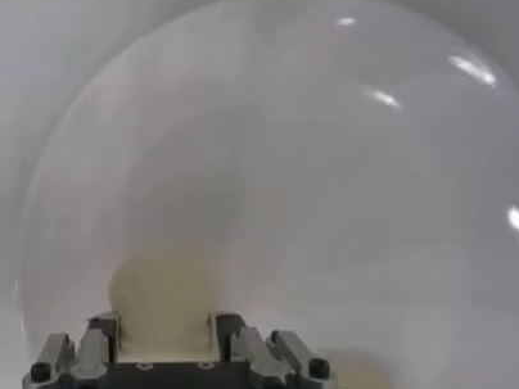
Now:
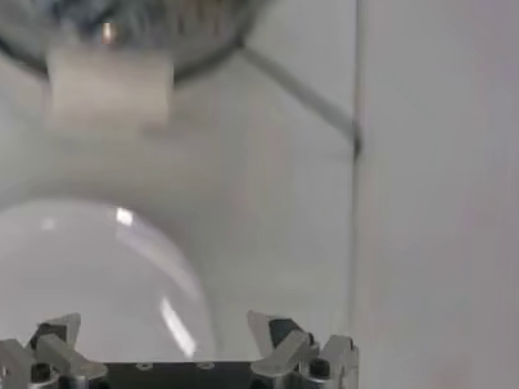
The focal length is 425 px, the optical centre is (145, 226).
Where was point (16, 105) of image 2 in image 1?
out of view
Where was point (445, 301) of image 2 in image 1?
out of view
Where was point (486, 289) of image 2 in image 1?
out of view
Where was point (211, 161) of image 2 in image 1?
out of view
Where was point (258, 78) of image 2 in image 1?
out of view
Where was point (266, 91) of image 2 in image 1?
out of view
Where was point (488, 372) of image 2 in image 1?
out of view
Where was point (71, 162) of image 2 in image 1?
out of view
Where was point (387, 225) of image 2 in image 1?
out of view
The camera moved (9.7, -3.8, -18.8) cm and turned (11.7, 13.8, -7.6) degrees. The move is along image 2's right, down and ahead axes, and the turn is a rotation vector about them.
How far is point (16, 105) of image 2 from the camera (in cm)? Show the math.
Match in image 1: out of view, so can't triangulate
Depth ≈ 46.5 cm
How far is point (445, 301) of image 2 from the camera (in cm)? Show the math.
Match in image 1: out of view, so can't triangulate
Depth ≈ 53.8 cm
